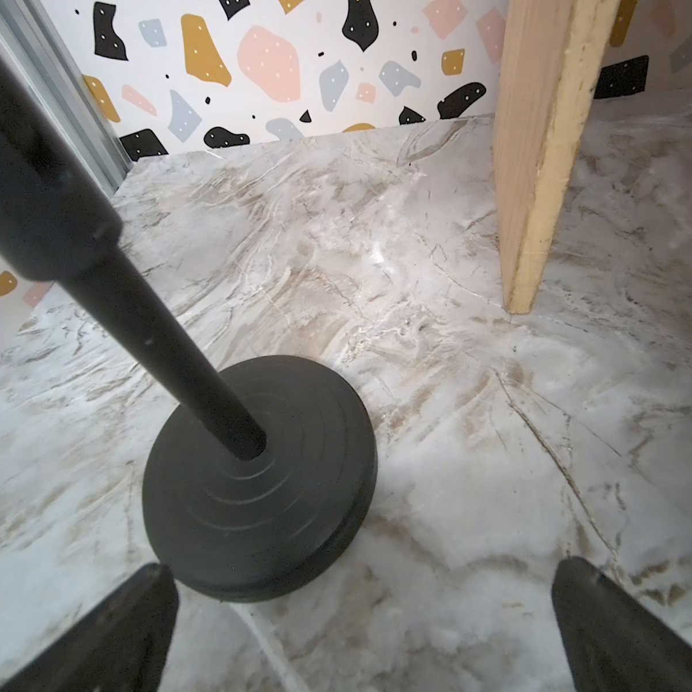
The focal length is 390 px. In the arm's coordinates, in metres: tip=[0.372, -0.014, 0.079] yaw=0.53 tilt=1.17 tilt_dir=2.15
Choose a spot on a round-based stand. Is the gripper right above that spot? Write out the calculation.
Round-based stand: at (252, 525)
Going straight down, the gripper lands at: (388, 627)
Gap right in the image ≈ -0.053 m
Gap up in the image ≈ 0.032 m
Image right, in the arm's axes = (cos(yaw), sin(yaw)) = (cos(0.53), sin(0.53)) = (0.863, 0.506)
Image up, in the arm's axes = (-sin(yaw), cos(yaw)) = (-0.506, 0.863)
Move = gap right × image right + gap up × image up = -0.053 × (0.863, 0.506) + 0.032 × (-0.506, 0.863) = (-0.062, 0.001) m
Goal = tip + move = (0.372, -0.014) + (-0.062, 0.001) = (0.310, -0.013) m
Distance to move = √((-0.062)² + 0.001²) = 0.062 m
Lined up (within 0.02 m)? 0.062 ≥ 0.02, so no
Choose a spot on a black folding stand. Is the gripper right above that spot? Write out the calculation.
Black folding stand: at (259, 479)
Going straight down, the gripper lands at: (388, 627)
Gap right in the image ≈ -0.051 m
Gap up in the image ≈ 0.049 m
Image right, in the arm's axes = (cos(yaw), sin(yaw)) = (cos(0.53), sin(0.53)) = (0.863, 0.506)
Image up, in the arm's axes = (-sin(yaw), cos(yaw)) = (-0.506, 0.863)
Move = gap right × image right + gap up × image up = -0.051 × (0.863, 0.506) + 0.049 × (-0.506, 0.863) = (-0.069, 0.016) m
Goal = tip + move = (0.372, -0.014) + (-0.069, 0.016) = (0.303, 0.002) m
Distance to move = √((-0.069)² + 0.016²) = 0.071 m
Lined up (within 0.02 m)? 0.071 ≥ 0.02, so no
